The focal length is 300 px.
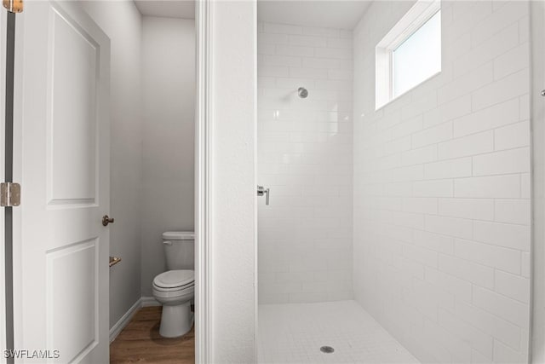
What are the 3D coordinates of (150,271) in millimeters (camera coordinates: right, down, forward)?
(-1124, 822, 2797)

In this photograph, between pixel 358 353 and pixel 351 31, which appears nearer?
pixel 358 353

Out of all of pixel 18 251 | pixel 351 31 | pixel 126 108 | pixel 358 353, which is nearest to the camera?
pixel 18 251

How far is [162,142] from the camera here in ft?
9.34

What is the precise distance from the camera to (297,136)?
2889 millimetres

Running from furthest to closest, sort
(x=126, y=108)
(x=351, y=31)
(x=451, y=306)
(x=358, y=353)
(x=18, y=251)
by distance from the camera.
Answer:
(x=351, y=31) → (x=126, y=108) → (x=358, y=353) → (x=451, y=306) → (x=18, y=251)

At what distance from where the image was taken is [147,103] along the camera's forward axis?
283 centimetres

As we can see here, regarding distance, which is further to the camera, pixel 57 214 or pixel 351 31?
pixel 351 31

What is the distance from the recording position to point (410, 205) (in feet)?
6.64

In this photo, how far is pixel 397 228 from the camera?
218cm

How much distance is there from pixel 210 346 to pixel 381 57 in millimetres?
2462

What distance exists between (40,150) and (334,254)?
96.1 inches

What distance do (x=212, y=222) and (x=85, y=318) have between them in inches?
37.1

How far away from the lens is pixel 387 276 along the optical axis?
7.61 ft

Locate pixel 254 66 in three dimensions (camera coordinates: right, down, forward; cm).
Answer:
(-7, -45, 119)

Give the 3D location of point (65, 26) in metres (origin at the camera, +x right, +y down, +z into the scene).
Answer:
(-0.94, -0.70, 1.38)

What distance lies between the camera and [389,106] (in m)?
2.30

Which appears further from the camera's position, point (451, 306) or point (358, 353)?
point (358, 353)

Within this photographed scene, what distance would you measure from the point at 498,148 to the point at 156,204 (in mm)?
2572

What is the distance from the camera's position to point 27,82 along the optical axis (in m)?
1.17

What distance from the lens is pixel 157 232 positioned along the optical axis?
111 inches

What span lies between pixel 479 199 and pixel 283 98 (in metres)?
1.88

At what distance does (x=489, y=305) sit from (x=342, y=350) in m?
1.02
